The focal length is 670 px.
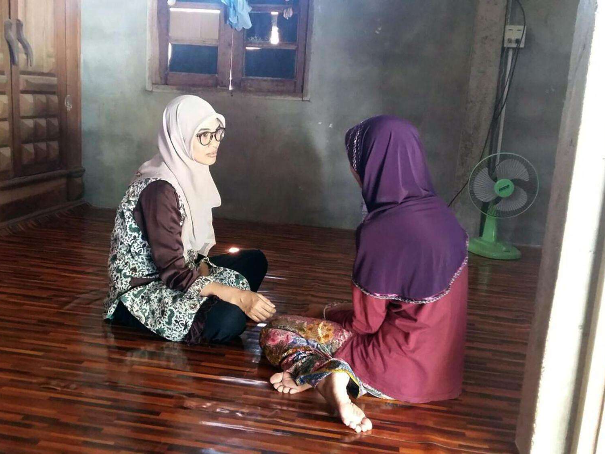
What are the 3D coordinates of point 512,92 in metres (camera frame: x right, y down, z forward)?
(1.56, -1.00, 5.04)

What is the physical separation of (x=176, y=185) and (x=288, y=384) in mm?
882

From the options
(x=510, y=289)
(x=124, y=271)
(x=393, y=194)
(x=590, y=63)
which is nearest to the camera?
(x=590, y=63)

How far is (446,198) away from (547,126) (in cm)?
91

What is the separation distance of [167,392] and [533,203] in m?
3.52

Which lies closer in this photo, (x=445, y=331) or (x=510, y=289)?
(x=445, y=331)

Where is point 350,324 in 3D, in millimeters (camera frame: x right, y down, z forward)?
(166, 338, 2336)

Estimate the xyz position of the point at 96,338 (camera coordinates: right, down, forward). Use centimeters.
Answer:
(-84, 46, 272)

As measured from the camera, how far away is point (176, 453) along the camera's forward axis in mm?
1861

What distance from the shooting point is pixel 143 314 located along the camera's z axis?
2673mm

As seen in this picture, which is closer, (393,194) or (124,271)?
(393,194)

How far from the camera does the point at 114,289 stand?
8.88 feet

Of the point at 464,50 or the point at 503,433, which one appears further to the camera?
the point at 464,50

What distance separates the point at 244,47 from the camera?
5.28 m

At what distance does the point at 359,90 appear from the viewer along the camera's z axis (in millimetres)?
5187

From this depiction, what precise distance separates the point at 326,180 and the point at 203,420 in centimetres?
348

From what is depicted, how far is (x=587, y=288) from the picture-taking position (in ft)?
5.73

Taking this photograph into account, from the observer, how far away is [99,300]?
3197 mm

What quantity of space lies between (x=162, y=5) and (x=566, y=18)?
120 inches

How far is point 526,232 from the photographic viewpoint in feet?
17.0

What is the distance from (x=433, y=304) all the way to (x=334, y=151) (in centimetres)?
332

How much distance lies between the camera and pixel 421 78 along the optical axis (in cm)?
512

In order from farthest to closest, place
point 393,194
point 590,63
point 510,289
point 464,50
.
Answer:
point 464,50 > point 510,289 > point 393,194 > point 590,63
